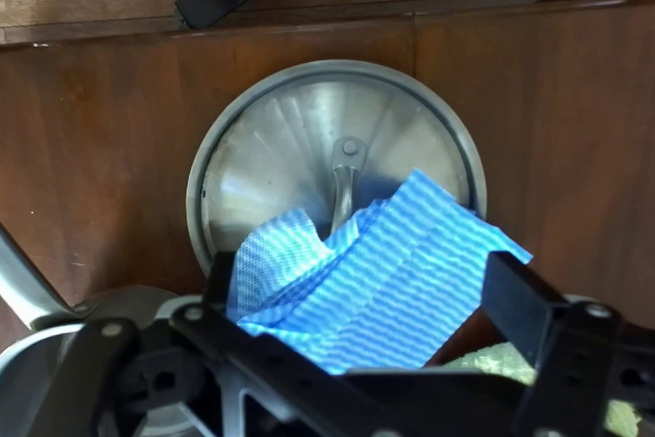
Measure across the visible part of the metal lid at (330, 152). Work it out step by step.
Physical span ~ 17.5 cm
Opposite edges: (188, 181), (463, 126)
Span in pixels = sqrt((463 - 188)**2 + (181 - 126)**2) = 280 px
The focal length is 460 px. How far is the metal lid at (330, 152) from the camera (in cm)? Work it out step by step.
Distance from the camera = focal length * physical span / span in pixels = 460 * 17.5 / 280 = 28.8 cm
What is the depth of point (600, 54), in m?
0.268
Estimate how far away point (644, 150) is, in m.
0.282
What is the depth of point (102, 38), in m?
0.289
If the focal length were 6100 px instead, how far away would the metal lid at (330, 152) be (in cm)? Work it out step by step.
Distance from the camera = focal length * physical span / span in pixels = 6100 * 17.5 / 280 = 381.2 cm
